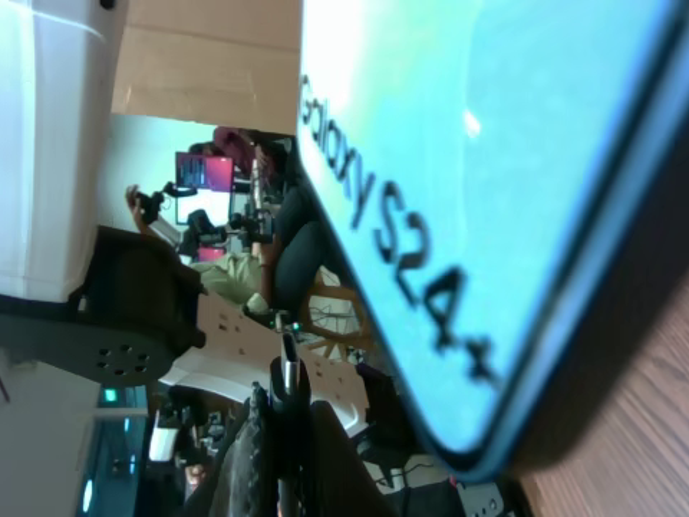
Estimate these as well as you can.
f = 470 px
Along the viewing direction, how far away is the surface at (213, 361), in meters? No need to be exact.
0.33

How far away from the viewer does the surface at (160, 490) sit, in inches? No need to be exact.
152

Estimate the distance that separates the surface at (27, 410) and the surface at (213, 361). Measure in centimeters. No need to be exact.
423

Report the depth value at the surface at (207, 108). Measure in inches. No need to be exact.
31

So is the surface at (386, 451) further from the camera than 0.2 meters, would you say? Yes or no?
yes

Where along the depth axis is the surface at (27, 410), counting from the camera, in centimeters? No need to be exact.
356

